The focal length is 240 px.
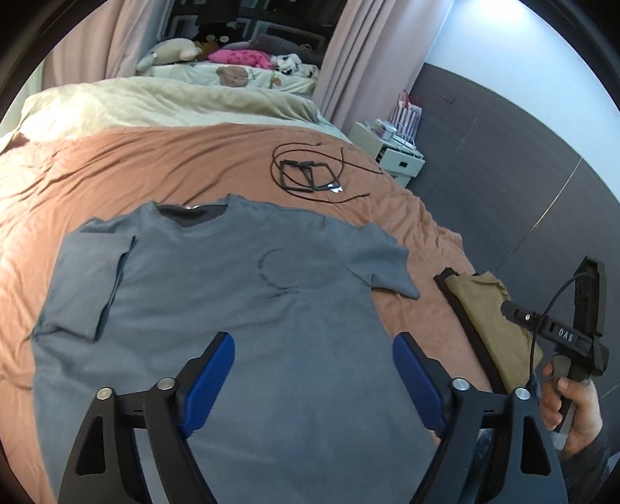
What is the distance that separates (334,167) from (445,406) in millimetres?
690

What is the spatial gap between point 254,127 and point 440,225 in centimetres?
131.3

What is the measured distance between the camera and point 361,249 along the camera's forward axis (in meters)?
0.469

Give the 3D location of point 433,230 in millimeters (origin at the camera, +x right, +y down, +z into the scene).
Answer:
(364, -68, 641)

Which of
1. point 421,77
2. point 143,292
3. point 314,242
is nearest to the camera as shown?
point 143,292

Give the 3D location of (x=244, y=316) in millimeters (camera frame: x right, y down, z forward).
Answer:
(-87, 86, 304)

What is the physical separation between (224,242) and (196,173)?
0.756 ft

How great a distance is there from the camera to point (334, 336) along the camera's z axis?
0.313 metres

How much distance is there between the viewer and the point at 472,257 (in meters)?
1.251

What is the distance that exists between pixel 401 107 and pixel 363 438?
176.0 cm

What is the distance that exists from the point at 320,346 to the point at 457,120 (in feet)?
5.370

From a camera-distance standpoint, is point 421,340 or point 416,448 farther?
point 421,340

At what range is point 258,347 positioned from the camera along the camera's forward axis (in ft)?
0.902

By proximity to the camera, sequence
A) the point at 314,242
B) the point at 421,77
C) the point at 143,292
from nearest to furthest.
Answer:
the point at 143,292 → the point at 314,242 → the point at 421,77

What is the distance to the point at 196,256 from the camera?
0.352 m

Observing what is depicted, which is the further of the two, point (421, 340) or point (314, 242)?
point (314, 242)

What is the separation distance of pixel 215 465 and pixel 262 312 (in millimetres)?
209

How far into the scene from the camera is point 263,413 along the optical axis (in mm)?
214

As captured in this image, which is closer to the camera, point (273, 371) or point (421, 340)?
point (273, 371)

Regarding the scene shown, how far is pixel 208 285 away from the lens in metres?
0.323

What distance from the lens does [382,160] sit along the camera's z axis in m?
1.331

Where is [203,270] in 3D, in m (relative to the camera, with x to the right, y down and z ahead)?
(-0.162, 0.027, 0.338)

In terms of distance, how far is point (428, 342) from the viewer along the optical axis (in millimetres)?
355
